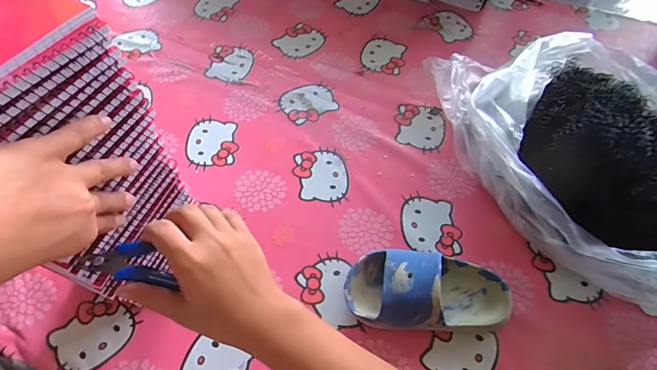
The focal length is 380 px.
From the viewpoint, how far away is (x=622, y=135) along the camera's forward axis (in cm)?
40.4

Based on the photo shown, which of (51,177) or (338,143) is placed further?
(338,143)

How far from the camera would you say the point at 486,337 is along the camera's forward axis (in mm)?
413

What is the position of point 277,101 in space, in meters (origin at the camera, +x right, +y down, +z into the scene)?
(-0.077, -0.127, 0.580)

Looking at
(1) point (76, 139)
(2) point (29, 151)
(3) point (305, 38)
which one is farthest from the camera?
(3) point (305, 38)

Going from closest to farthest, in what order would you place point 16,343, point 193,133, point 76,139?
point 76,139 < point 16,343 < point 193,133

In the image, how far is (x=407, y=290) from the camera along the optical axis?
38.9 cm

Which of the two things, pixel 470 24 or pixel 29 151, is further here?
pixel 470 24

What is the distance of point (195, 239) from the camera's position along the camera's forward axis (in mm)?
290

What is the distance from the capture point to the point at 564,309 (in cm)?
42.9

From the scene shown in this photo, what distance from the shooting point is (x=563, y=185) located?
1.393 ft

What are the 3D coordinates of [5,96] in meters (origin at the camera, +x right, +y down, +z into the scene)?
(-0.183, -0.050, 0.215)

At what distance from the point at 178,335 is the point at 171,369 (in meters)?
0.03

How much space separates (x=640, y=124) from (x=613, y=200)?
9.2 cm

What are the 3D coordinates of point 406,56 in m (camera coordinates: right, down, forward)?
(0.130, -0.216, 0.634)

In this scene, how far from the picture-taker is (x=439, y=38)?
0.66 metres

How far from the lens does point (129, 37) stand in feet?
2.12

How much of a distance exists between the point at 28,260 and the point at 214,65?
47.5cm

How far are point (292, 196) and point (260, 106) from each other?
0.17 meters

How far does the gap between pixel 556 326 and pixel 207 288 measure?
0.38 meters

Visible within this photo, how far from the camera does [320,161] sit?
20.75 inches

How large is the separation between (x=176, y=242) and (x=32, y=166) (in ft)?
0.33

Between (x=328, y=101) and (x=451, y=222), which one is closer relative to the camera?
(x=451, y=222)
